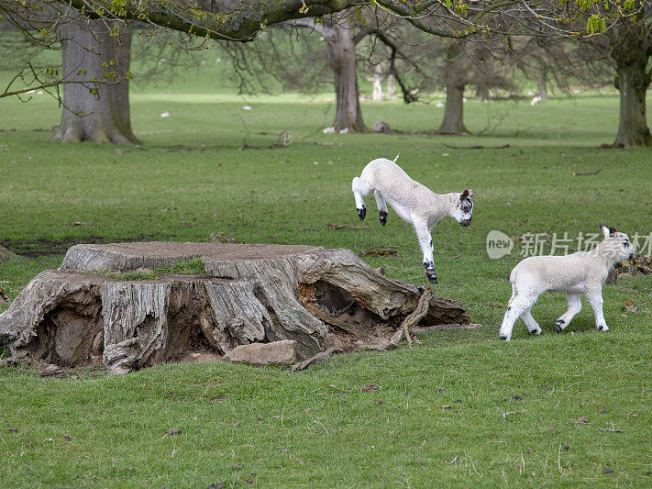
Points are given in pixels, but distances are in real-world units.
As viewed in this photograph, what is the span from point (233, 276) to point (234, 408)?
371 cm

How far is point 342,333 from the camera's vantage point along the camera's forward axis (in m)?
17.2

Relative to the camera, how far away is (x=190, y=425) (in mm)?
11810

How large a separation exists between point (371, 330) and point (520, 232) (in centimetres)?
1289

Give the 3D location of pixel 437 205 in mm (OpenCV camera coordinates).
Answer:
(1058, -364, 13963)

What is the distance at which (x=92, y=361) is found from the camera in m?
15.5

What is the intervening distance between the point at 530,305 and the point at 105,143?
149ft

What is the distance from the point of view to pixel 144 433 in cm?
1155

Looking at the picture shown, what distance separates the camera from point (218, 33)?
19.6m

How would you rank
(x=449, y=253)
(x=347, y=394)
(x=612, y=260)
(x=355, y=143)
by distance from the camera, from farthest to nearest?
(x=355, y=143)
(x=449, y=253)
(x=612, y=260)
(x=347, y=394)

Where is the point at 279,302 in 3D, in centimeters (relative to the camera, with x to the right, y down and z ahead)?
(-50, 62, 1577)

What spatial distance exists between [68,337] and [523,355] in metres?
4.83

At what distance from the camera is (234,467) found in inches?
408

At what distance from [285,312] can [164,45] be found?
114 feet

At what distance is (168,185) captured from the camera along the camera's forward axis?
43.7 meters

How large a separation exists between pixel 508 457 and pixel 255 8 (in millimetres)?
12207

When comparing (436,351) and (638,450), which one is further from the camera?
(436,351)

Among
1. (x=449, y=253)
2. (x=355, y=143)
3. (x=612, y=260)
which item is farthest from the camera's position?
(x=355, y=143)

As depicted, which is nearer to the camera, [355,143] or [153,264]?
[153,264]

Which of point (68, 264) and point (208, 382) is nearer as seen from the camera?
point (208, 382)

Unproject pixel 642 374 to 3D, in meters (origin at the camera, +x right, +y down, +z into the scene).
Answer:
(2.91, 1.20, 13.58)

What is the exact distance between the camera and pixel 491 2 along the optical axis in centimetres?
2121

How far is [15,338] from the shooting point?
598 inches
